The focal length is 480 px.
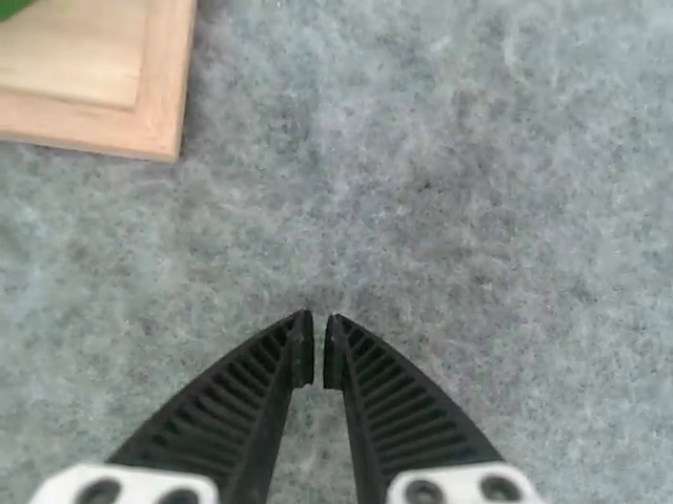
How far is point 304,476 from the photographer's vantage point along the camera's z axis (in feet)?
0.44

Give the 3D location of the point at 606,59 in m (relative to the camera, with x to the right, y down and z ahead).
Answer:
(0.092, -0.063, 0.160)

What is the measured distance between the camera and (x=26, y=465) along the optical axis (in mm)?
121

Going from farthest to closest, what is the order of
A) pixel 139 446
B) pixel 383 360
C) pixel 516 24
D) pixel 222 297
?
pixel 516 24 > pixel 222 297 > pixel 383 360 > pixel 139 446

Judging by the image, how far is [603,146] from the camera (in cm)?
15.9

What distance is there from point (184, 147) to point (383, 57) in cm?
6.4

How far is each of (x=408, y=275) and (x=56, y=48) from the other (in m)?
0.11

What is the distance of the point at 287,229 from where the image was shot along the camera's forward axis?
13.6 cm

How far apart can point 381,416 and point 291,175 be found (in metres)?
0.07

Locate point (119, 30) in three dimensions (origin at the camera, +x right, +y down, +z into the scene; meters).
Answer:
(-0.055, -0.056, 0.124)

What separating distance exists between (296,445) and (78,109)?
0.11 metres

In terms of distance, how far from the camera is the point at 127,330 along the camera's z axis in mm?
127

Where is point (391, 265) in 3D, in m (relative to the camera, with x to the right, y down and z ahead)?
(0.018, 0.006, 0.142)

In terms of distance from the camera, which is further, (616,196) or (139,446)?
(616,196)

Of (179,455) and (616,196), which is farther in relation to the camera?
(616,196)

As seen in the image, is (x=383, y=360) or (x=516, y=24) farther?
(x=516, y=24)

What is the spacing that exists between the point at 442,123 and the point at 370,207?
35mm

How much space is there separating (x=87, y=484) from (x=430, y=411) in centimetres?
5.9

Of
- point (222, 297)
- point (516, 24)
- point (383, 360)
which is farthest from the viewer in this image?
point (516, 24)

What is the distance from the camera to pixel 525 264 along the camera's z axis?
6.01 inches

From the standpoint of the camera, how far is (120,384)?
4.96 inches

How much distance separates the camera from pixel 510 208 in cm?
15.2

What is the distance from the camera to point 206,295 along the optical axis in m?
0.13
